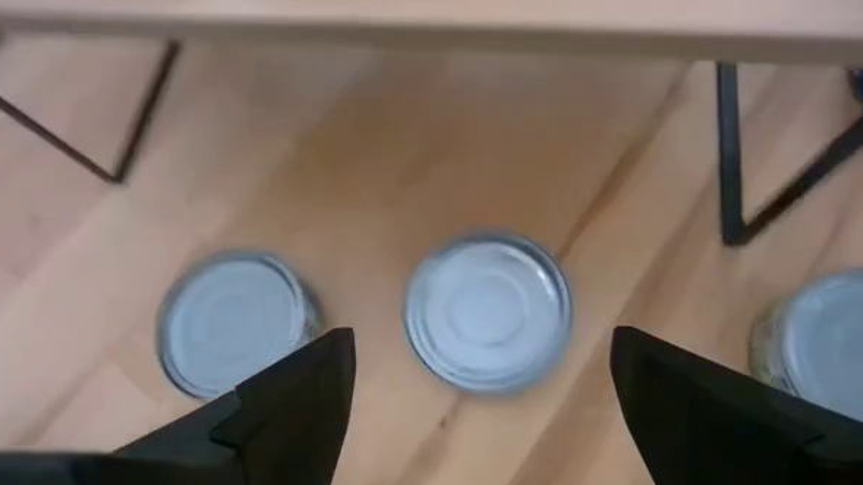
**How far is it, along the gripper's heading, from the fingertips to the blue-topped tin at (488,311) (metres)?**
0.132 m in the pointing direction.

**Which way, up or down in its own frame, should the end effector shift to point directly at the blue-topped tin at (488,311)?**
Move the gripper down.

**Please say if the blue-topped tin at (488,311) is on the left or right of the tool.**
Hmm, right.

